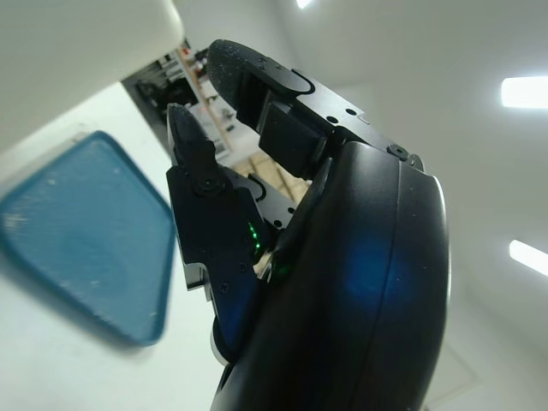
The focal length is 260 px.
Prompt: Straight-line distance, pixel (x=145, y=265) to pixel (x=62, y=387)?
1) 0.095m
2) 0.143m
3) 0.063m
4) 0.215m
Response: 2) 0.143m

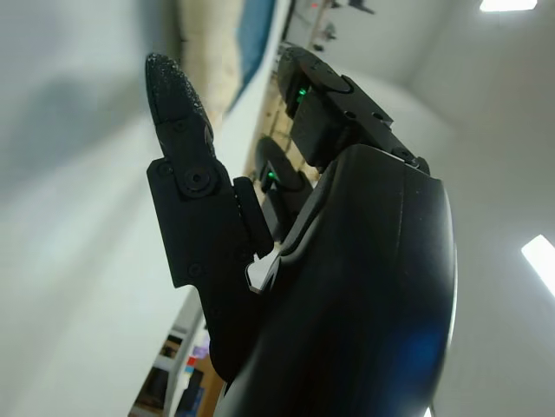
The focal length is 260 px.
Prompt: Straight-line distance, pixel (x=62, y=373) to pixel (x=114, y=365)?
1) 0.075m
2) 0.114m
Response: 2) 0.114m

